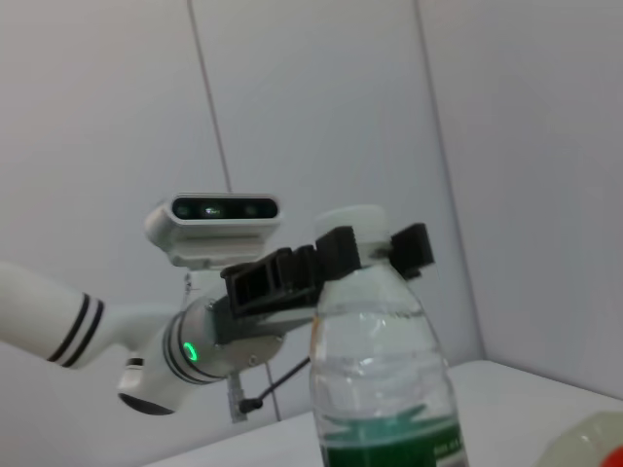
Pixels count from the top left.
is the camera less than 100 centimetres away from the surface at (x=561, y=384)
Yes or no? yes
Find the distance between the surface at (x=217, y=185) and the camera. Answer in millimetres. Roughly 829 millimetres from the viewpoint.
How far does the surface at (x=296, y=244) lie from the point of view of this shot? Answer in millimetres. I'd estimate 860 millimetres.
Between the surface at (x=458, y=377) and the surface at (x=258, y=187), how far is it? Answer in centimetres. My estimate is 40.4 centimetres.
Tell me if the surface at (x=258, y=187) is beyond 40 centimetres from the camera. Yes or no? yes
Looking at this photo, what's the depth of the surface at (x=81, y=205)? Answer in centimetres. I'd estimate 78.1 centimetres.
